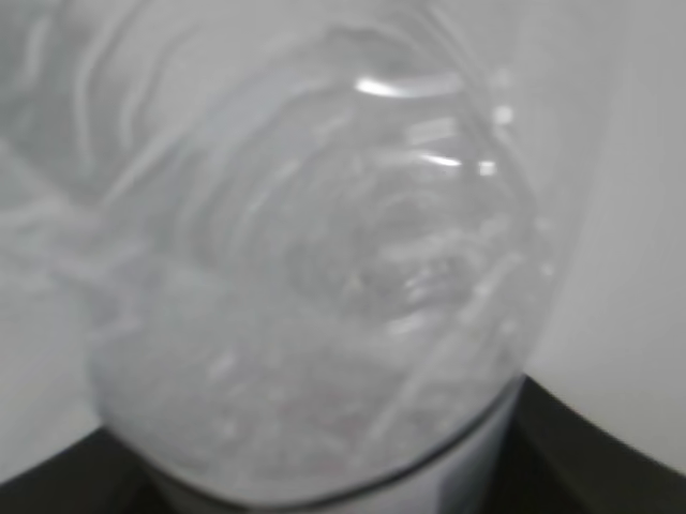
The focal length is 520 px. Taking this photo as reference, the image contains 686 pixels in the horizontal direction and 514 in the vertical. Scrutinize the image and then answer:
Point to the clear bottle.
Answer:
(323, 278)

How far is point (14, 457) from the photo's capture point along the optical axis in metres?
0.203
